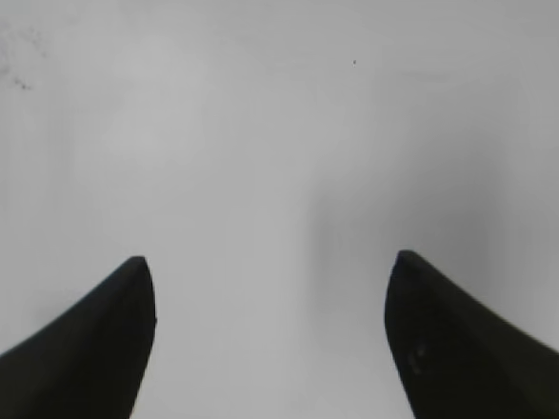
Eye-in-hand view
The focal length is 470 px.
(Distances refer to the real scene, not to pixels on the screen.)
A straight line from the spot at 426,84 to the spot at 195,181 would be 160 mm long.
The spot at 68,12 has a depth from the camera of 288 mm.
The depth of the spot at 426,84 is 295 mm.
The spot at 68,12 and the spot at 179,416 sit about 270 mm from each other.
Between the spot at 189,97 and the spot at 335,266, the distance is 145 mm.
